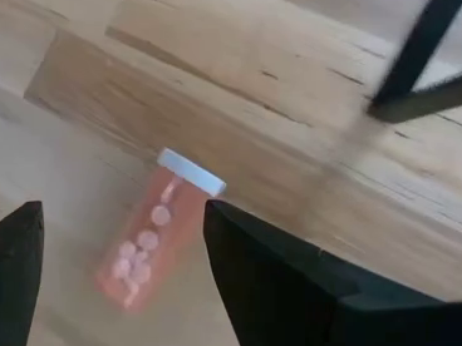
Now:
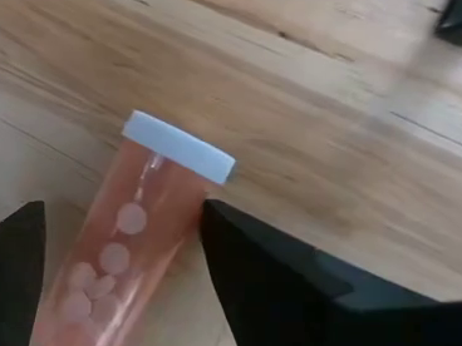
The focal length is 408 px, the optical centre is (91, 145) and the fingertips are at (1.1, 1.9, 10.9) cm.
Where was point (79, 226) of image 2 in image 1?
[127, 218]
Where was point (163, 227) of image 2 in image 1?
[181, 222]
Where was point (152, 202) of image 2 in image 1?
[174, 206]
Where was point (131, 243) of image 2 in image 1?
[159, 231]
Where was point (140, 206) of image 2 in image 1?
[166, 208]
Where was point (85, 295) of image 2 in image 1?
[128, 261]
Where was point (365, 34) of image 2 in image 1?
[321, 110]
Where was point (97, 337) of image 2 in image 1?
[134, 287]
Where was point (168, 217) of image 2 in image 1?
[185, 216]
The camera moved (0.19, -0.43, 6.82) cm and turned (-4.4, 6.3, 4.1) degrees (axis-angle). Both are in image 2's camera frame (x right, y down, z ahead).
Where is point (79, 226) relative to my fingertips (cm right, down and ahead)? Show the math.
In image 1: (127, 218)
Lens distortion: small
Corrected for the turn = (127, 218) rotated by (4.4, -6.3, -4.1) degrees = (86, 185)
Disparity in y = 185 - 226 = -41 px
Pixels from centre = 185 - 145 = 40 px
Depth = (focal length · move down - pixels from centre · move ahead) / disparity = (408 · (-0.43) - 40 · 6.82) / (-41) = (-175.44 - 272.8) / (-41) = -448.24 / (-41) = 10.9 cm
Right of the camera = (x - centre x) · depth / focal length = (79 - 91) · 10.9 / 408 = -0.3 cm
Down from the camera = (y - centre y) · depth / focal length = (226 - 145) · 10.9 / 408 = 2.2 cm
Offset = (right, down, depth) - fingertips = (-0.3, 2.2, 10.9) - (1.1, 1.9, 10.9) = (-1.4, 0.3, 0.0) cm
Between the fingers? yes
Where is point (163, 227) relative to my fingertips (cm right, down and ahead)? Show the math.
In image 1: (181, 222)
Lens distortion: small
Corrected for the turn = (181, 222) rotated by (4.4, -6.3, -4.1) degrees = (138, 184)
Disparity in y = 184 - 227 = -43 px
Pixels from centre = 184 - 145 = 39 px
Depth = (focal length · move down - pixels from centre · move ahead) / disparity = (408 · (-0.43) - 39 · 6.82) / (-43) = (-175.44 - 265.98) / (-43) = -441.42 / (-43) = 10.3 cm
Right of the camera = (x - centre x) · depth / focal length = (163 - 91) · 10.3 / 408 = 1.8 cm
Down from the camera = (y - centre y) · depth / focal length = (227 - 145) · 10.3 / 408 = 2.1 cm
Offset = (right, down, depth) - fingertips = (1.8, 2.1, 10.3) - (1.1, 1.9, 10.9) = (0.7, 0.2, -0.6) cm
Between the fingers? yes
